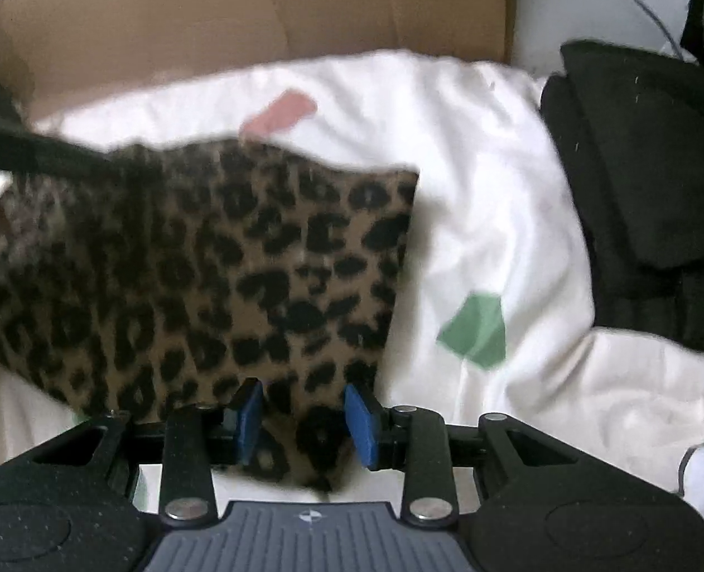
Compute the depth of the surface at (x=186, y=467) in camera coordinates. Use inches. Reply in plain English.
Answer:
The surface at (x=186, y=467) is at a depth of 2.5 in.
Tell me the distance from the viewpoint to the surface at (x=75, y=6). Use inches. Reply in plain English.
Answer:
Along the camera's viewing axis, the surface at (x=75, y=6) is 14.8 in out.
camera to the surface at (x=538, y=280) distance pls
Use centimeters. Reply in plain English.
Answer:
The surface at (x=538, y=280) is at a depth of 21.1 cm.
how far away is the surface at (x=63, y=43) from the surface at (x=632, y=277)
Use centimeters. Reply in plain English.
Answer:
The surface at (x=63, y=43) lies at a distance from the surface at (x=632, y=277) of about 73.9 cm.
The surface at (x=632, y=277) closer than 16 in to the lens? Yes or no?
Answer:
Yes.
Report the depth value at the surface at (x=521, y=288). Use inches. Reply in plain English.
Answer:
From the viewpoint of this photo, the surface at (x=521, y=288) is 8.2 in away.
